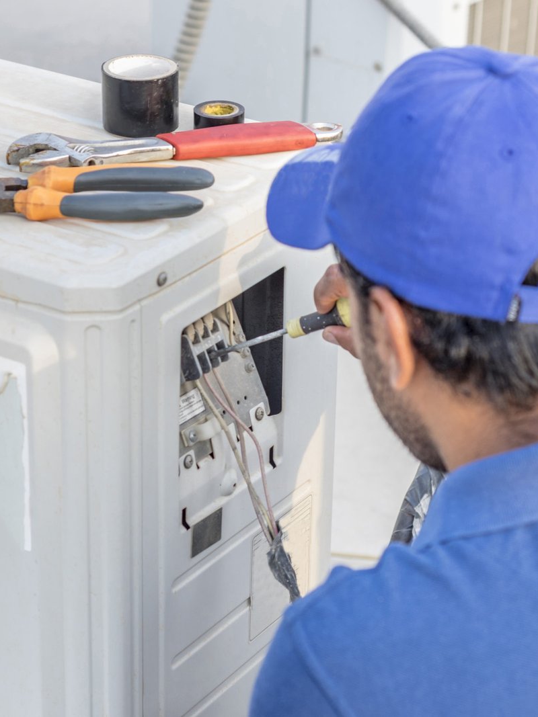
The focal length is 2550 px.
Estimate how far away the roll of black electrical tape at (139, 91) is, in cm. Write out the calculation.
Edges: (139, 54), (139, 137)
Actual size ≈ 6.1 cm
Size in the image = 137 − 54 = 83 px
Distance = focal length × actual size / size in the image = 2550 × 6.1 / 83 = 187.4 cm
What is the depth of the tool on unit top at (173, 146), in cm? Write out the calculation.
Edges: (6, 154), (343, 131)
Actual size ≈ 24.1 cm
Size in the image = √((343 − 6)² + (154 − 131)²) = 338 px
Distance = focal length × actual size / size in the image = 2550 × 24.1 / 338 = 181.8 cm
